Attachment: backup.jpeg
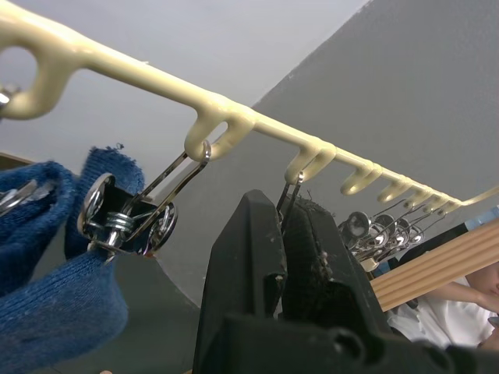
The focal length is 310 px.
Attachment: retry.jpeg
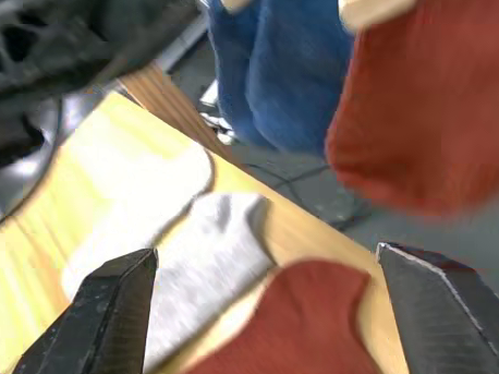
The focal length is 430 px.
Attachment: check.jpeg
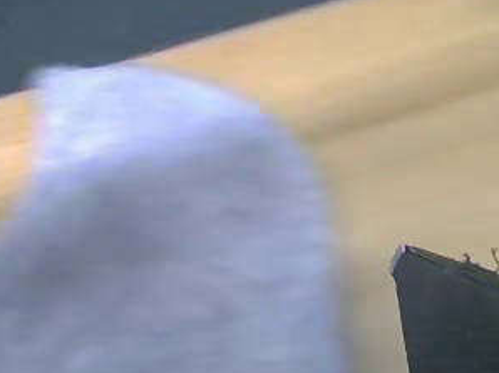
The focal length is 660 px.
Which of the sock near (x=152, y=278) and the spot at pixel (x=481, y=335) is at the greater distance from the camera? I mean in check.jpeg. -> The sock near (x=152, y=278)
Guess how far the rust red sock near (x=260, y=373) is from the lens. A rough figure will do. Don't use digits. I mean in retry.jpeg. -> Twenty-eight centimetres
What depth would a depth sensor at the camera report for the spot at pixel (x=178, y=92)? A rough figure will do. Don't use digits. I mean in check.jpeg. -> Seventeen centimetres
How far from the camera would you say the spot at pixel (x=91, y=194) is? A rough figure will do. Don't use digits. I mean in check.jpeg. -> Fifteen centimetres
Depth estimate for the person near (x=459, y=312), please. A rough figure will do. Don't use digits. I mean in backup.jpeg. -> Ninety-four centimetres
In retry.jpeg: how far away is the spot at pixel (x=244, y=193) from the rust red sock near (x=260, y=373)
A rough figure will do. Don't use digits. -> Fifteen centimetres
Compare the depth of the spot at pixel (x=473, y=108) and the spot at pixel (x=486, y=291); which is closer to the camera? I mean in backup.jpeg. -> The spot at pixel (x=473, y=108)
